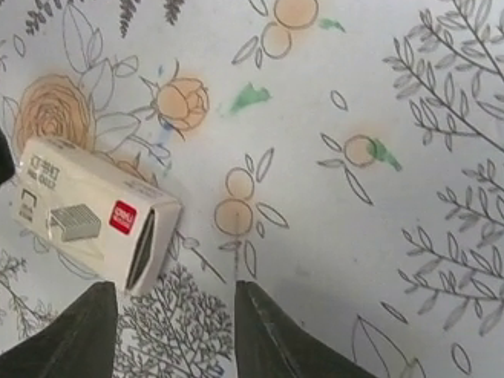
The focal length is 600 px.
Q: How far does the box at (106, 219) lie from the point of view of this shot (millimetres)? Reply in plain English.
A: Looking through the camera, the box is about 183 millimetres away.
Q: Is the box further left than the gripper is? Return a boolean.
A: true
